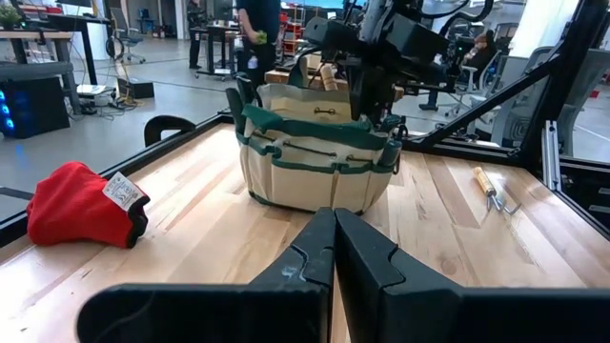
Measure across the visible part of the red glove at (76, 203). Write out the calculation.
Actual size ≈ 12.5 cm
Edges: (30, 202), (142, 206)
Size in pixels = sqrt((142 - 30)^2 + (206 - 202)^2) = 112 px
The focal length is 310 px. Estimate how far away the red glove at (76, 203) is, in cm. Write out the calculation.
Depth = focal length * actual size / size in pixels = 310 * 12.5 / 112 = 34.6 cm
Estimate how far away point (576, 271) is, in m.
0.378
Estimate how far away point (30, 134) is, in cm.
295.8
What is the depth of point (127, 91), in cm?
377.7
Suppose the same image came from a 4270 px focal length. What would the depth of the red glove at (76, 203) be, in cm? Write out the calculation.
Depth = focal length * actual size / size in pixels = 4270 * 12.5 / 112 = 476.6 cm
